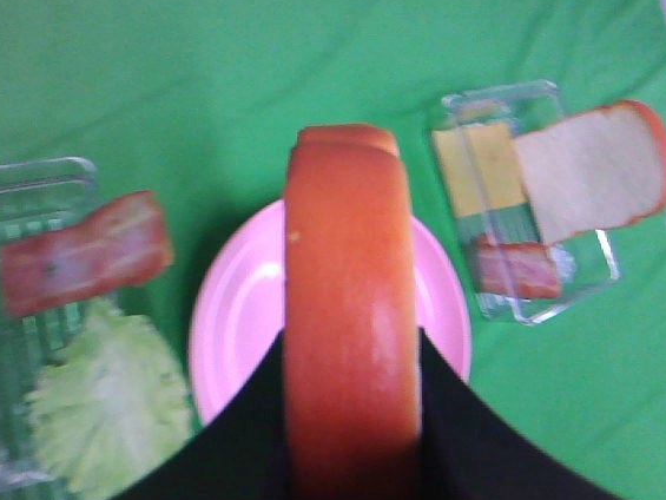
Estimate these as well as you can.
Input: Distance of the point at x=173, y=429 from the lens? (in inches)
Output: Approx. 11.0 in.
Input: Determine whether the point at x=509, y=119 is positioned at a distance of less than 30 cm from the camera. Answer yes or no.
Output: No.
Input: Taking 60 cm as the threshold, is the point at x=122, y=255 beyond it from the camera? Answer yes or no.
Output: No.
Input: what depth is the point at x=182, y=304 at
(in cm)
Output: Approx. 37.4 cm.
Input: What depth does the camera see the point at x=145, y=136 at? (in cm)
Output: Approx. 38.4 cm.
